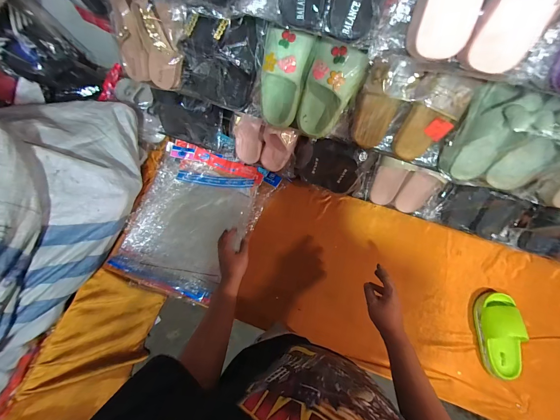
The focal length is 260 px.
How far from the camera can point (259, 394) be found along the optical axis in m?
0.266

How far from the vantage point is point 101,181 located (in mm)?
746

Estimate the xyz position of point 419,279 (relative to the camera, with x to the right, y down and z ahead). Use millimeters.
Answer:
(451, 226, 858)

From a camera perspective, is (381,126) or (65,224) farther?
(65,224)

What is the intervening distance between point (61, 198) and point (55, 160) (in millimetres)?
106

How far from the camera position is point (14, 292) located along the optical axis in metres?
0.625

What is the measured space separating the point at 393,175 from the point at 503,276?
1.676ft

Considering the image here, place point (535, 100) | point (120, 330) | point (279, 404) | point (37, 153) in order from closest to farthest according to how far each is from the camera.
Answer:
point (279, 404) → point (535, 100) → point (37, 153) → point (120, 330)

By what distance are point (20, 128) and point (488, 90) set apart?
42.44 inches

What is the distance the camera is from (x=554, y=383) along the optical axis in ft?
2.501

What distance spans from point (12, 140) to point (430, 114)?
95.3cm

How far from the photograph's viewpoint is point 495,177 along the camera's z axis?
0.553 meters

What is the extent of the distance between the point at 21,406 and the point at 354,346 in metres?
1.017

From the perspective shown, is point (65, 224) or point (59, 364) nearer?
point (65, 224)

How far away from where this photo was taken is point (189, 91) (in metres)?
0.699

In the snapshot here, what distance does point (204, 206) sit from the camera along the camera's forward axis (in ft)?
2.990

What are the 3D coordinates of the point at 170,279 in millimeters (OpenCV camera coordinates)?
(-345, 219, 831)

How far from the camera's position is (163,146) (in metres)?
1.009

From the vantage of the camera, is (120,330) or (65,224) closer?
(65,224)

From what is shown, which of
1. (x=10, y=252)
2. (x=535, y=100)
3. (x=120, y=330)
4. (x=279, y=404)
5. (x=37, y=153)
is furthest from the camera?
(x=120, y=330)

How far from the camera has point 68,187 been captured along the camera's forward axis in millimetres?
695

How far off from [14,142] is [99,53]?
844mm

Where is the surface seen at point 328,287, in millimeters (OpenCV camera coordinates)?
(160, 256, 881)
